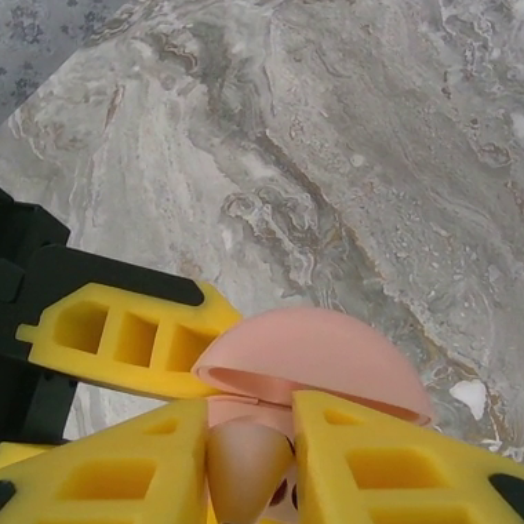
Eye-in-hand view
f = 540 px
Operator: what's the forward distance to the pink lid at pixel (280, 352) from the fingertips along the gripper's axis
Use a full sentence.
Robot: Ignoring sideways offset, the pink lid at pixel (280, 352) is ahead of the fingertips along the gripper's axis by 0.4 inches.
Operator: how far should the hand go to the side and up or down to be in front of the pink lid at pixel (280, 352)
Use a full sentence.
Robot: You point straight at the pink lid at pixel (280, 352) after moving 0.2 inches right and 0.3 inches up.
